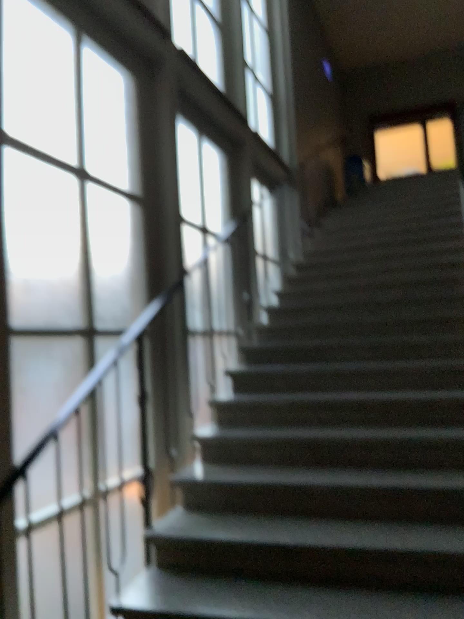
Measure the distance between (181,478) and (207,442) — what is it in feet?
1.08

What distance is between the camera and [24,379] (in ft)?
6.98

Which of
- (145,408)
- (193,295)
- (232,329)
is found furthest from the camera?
(193,295)

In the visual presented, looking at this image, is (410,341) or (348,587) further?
(410,341)

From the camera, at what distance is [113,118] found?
3.58 metres

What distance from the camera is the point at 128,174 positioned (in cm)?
365

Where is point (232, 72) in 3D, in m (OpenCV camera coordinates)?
(0.01, -2.08, 4.77)

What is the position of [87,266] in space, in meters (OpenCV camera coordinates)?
(-0.79, -0.20, 2.88)

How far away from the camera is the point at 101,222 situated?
313 centimetres

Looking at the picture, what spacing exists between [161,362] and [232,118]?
2431 millimetres

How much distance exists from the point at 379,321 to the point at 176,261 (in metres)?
1.55

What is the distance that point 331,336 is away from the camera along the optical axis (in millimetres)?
3812

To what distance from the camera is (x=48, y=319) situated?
8.22 ft

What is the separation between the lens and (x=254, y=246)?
482cm

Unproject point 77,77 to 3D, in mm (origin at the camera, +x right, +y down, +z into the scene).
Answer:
(-862, -1264, 2957)

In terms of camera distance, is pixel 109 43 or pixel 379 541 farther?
pixel 109 43

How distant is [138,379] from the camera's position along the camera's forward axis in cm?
338

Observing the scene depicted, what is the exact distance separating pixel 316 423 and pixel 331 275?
2.08 metres

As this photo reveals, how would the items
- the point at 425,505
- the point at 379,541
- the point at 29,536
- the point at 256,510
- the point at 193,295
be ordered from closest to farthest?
the point at 29,536, the point at 379,541, the point at 425,505, the point at 256,510, the point at 193,295

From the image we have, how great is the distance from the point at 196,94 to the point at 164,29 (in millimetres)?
706

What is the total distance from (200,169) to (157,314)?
6.26 ft

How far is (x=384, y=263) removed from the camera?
4.78 m

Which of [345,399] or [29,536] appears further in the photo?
[345,399]
